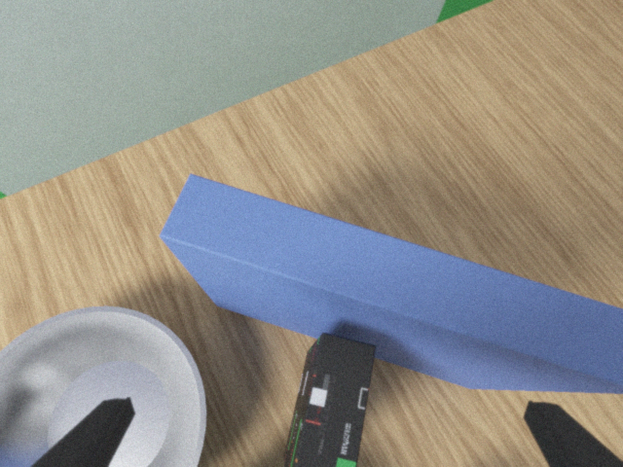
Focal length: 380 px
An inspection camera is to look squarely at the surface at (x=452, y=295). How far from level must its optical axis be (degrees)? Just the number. 90
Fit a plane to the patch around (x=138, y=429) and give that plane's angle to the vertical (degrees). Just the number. 90
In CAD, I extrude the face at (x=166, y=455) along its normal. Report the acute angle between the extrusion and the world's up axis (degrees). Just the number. 41
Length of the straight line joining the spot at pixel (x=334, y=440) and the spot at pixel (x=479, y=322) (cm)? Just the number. 7
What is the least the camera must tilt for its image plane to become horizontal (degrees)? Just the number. 22
